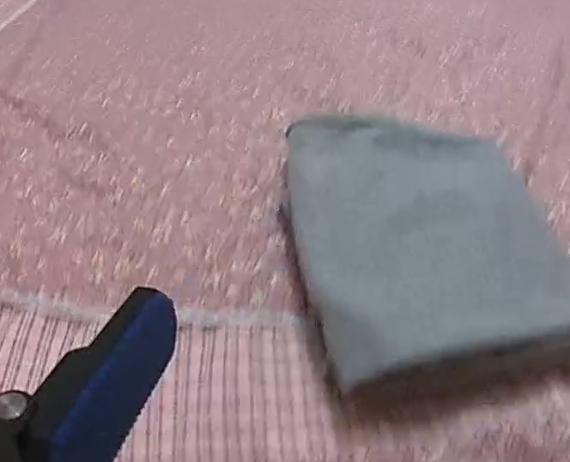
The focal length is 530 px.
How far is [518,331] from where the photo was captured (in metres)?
0.22

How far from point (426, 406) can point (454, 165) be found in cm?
16.2

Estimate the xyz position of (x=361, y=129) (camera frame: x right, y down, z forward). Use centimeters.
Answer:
(5.2, -6.8, 34.9)

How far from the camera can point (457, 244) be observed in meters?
0.27

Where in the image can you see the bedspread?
(68,116)

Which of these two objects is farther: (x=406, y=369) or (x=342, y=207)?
(x=342, y=207)

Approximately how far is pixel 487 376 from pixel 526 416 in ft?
0.09

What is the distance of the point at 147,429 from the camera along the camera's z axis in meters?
0.22

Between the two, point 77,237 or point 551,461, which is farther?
point 77,237

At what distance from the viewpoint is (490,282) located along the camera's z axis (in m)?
0.24

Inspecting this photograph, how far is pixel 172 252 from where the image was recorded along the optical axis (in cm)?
30.8

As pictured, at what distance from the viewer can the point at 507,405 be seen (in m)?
0.23

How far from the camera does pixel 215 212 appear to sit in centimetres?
34.0

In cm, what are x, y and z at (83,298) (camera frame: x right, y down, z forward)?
(-11.1, 4.0, 27.4)

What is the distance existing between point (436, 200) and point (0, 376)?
25.7 centimetres

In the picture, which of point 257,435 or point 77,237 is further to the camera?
point 77,237

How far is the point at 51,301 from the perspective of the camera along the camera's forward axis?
26.8 centimetres

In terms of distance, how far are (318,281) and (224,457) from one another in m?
0.10
